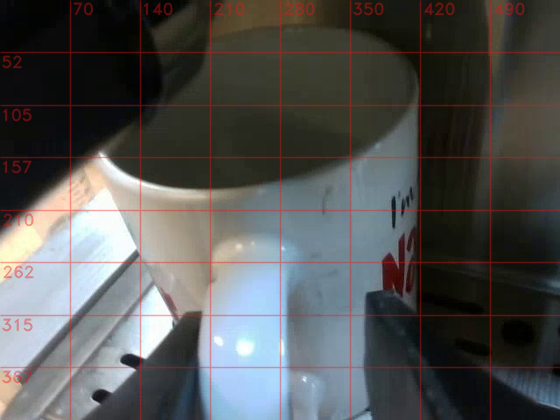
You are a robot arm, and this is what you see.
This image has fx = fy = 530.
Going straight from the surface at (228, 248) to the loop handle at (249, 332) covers 1.9 centimetres.
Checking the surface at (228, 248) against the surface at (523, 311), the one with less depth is the surface at (228, 248).
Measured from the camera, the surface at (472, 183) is 17.9 centimetres away.
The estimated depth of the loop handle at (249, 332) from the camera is 10.1 centimetres.
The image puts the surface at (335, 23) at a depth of 16.2 centimetres.
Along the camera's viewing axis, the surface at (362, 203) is 11.6 centimetres out.
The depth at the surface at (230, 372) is 9.7 centimetres.
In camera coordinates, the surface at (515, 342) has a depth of 17.8 centimetres.
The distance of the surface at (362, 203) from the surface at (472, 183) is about 7.8 centimetres.
